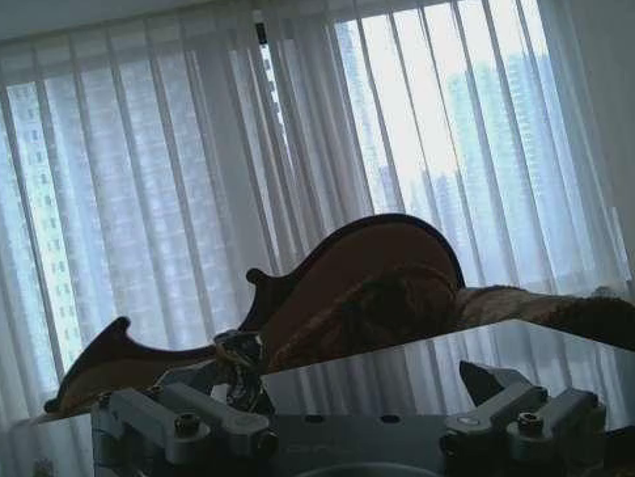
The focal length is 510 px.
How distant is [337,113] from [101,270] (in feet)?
4.747

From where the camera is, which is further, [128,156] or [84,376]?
[128,156]

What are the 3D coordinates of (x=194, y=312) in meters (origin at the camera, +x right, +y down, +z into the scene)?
(-0.621, 0.374, 2.577)

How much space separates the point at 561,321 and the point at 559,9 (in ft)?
7.553

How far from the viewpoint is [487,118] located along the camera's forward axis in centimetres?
274.1

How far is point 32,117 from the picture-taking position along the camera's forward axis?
8.479 ft

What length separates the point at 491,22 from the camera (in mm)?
2775

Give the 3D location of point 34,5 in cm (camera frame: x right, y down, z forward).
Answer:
(-121.1, -99.6, 219.6)

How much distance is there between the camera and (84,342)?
2529 millimetres

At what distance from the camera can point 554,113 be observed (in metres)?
2.768

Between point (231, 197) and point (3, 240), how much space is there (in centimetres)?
116.5

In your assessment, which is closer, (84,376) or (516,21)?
(84,376)

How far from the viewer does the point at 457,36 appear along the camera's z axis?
9.058 ft

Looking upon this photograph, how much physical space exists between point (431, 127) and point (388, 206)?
1.582 feet

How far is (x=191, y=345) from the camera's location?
2555mm

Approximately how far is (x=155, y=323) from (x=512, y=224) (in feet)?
6.293

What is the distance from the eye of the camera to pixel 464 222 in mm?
2702

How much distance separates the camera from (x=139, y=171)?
260.1 centimetres

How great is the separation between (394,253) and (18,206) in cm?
191.0

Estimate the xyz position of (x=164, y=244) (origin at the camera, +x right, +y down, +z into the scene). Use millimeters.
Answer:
(-774, 31, 2587)
